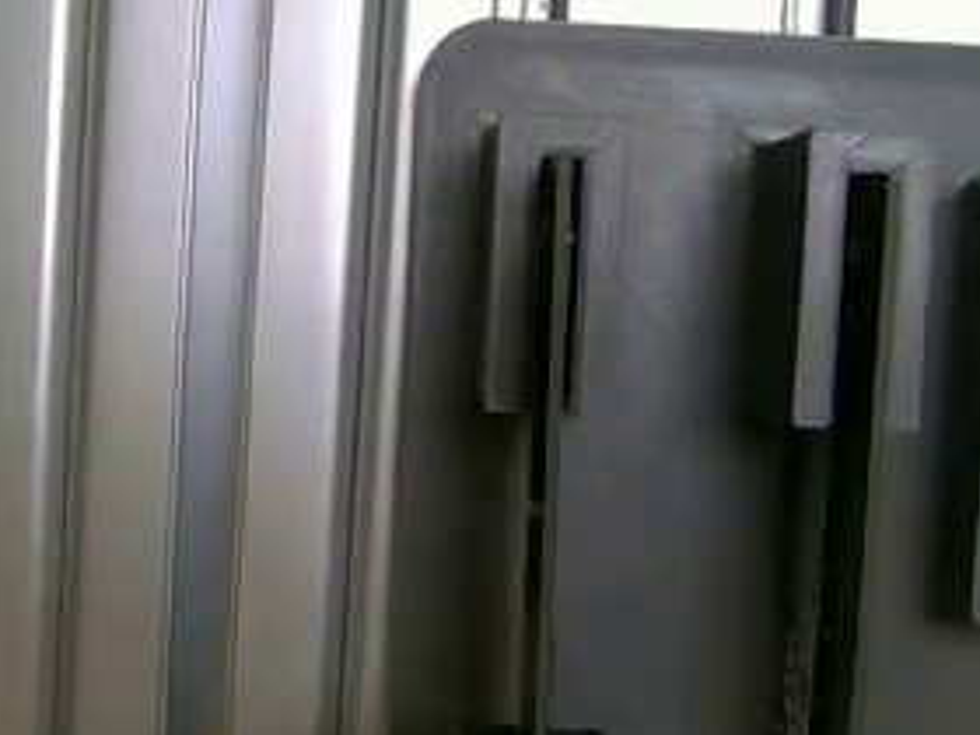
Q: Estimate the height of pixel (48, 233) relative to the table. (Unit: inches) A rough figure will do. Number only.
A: 0
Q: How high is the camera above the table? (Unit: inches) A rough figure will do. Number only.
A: 7
